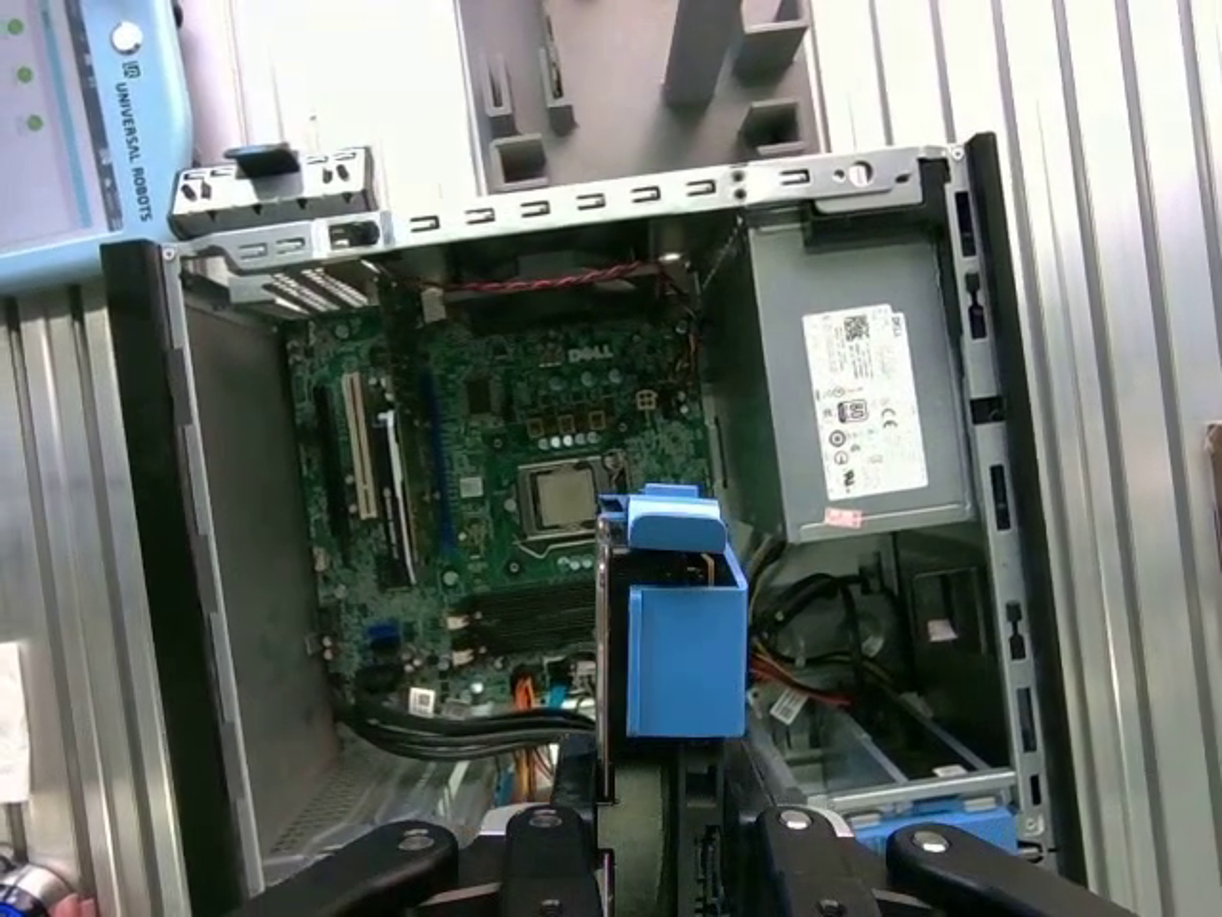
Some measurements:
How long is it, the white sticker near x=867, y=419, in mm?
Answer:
77 mm
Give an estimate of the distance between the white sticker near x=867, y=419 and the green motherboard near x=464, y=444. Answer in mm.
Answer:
239 mm
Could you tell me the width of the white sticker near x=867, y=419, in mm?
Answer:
42 mm
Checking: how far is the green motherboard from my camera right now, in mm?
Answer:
452 mm
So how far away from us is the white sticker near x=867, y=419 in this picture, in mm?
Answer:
314 mm
